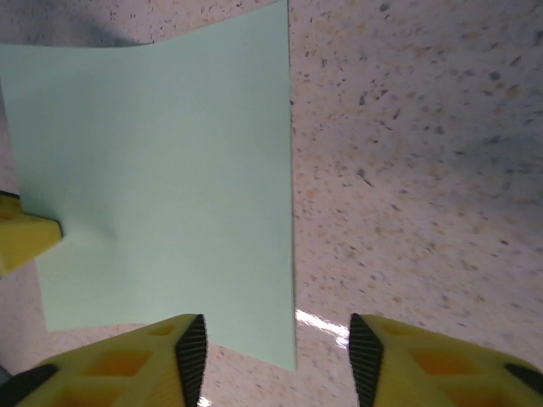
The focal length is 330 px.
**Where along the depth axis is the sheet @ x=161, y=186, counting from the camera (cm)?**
22.0

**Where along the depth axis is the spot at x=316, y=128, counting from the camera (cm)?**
15.6

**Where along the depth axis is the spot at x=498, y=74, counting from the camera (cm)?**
11.6

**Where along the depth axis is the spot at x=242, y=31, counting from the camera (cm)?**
17.1

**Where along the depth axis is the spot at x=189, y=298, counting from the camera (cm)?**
21.9

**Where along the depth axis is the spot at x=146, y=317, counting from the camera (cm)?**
24.7

